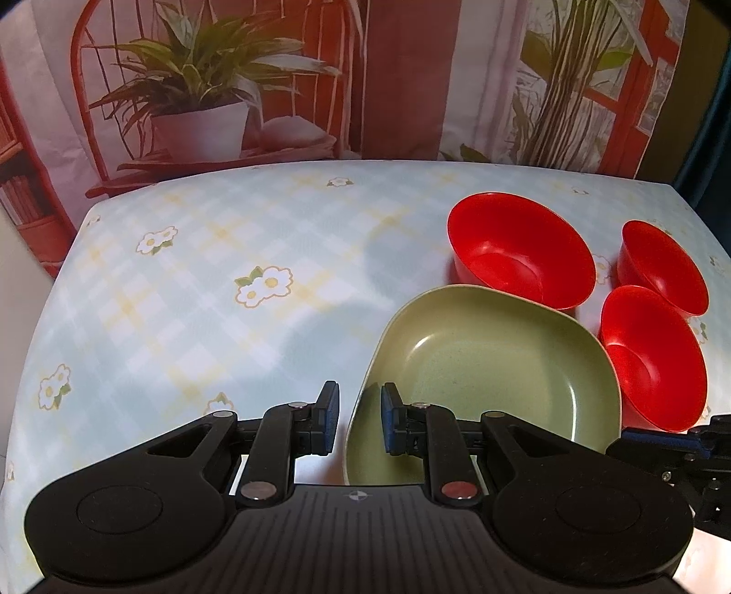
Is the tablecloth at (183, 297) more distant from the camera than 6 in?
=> Yes.
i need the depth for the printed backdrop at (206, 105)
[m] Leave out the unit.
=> 0.355
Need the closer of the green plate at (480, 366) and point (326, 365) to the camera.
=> green plate at (480, 366)
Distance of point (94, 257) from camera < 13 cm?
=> No.
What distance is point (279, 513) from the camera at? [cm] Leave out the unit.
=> 5.2
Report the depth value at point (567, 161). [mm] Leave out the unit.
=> 439
